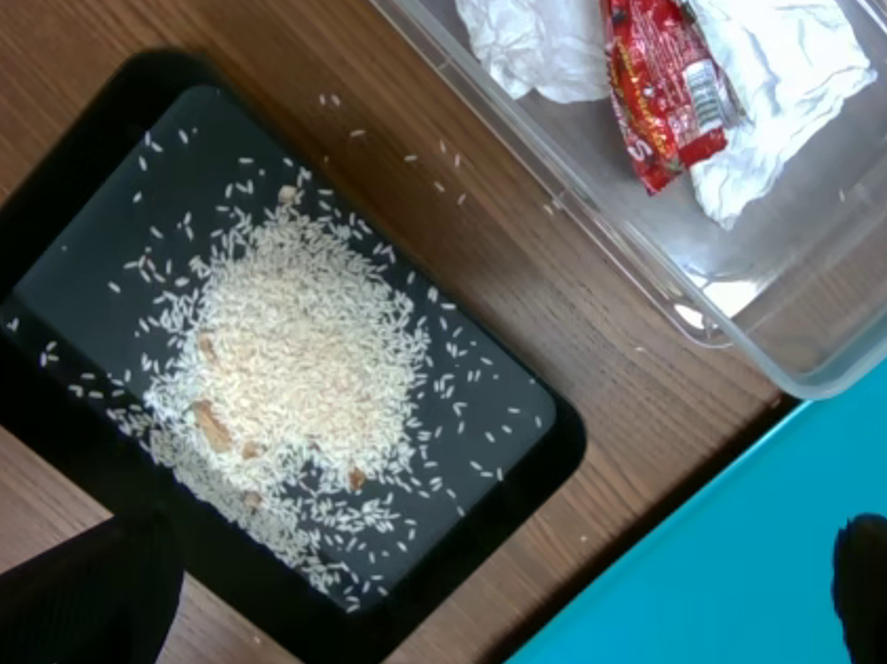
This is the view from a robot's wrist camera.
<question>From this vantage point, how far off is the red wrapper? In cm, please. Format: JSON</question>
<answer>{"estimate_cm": 31.7}</answer>
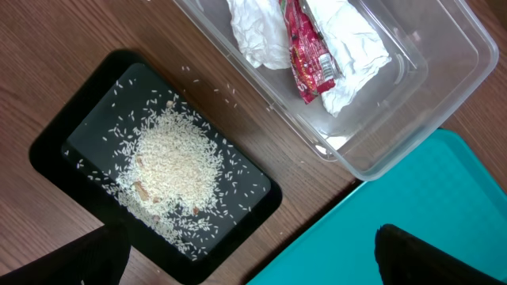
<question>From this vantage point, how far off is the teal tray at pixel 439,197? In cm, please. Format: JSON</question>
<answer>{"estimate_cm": 38.3}</answer>
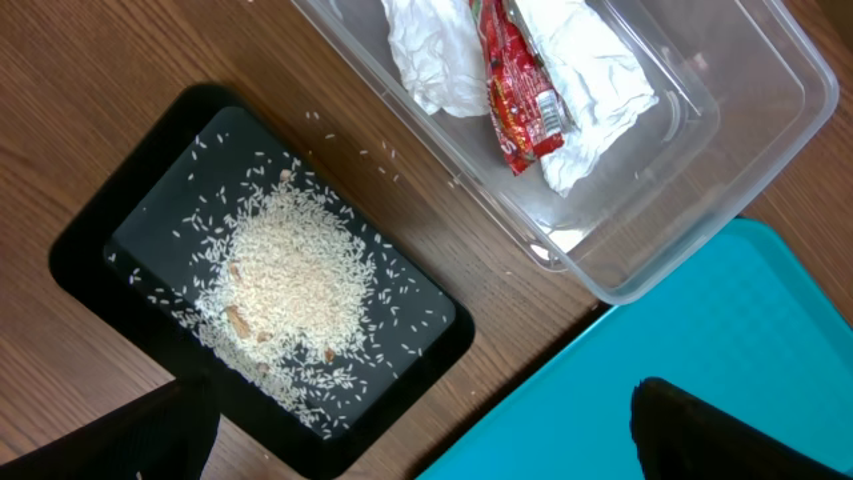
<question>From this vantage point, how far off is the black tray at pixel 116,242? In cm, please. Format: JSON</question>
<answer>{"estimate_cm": 34.0}</answer>
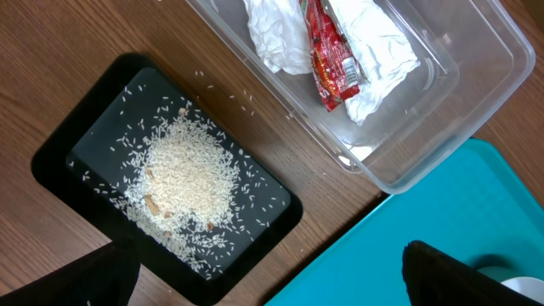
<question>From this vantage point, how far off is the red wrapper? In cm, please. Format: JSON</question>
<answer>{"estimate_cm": 31.7}</answer>
